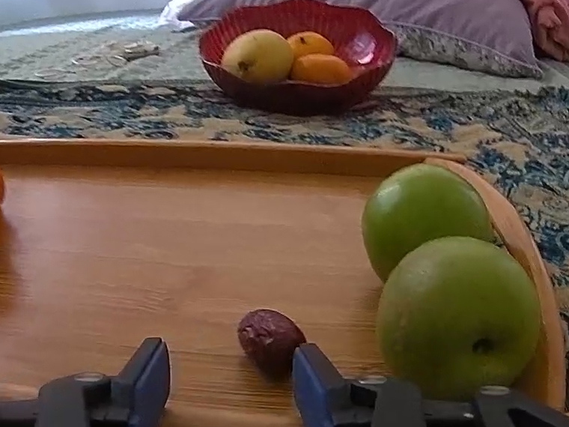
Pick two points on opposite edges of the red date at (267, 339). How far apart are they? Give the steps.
Actual span ≈ 2.1 cm
Endpoints: (254, 365), (282, 314)
Span in pixels = √((282 - 254)² + (365 - 314)²) = 58 px
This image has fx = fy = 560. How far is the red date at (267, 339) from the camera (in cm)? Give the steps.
Distance from the camera = focal length × actual span / span in pixels = 560 × 2.1 / 58 = 20.3 cm
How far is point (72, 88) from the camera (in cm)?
58.7
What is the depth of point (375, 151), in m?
0.36
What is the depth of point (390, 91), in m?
0.60
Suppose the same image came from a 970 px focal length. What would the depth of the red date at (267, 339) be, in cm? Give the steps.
Distance from the camera = focal length × actual span / span in pixels = 970 × 2.1 / 58 = 35.1 cm
